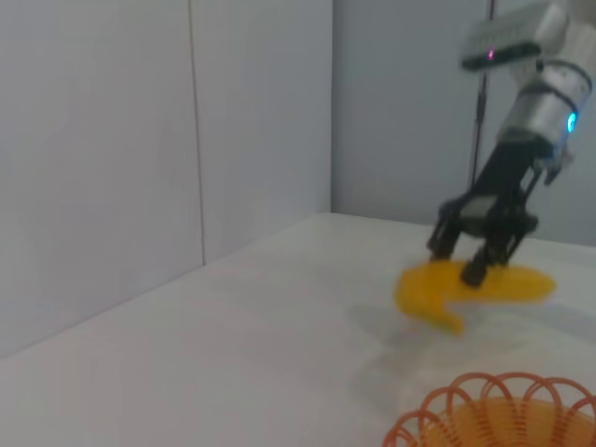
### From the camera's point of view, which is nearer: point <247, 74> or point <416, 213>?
Point <247, 74>

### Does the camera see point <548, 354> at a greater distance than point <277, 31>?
No

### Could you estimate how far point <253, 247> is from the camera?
811 mm

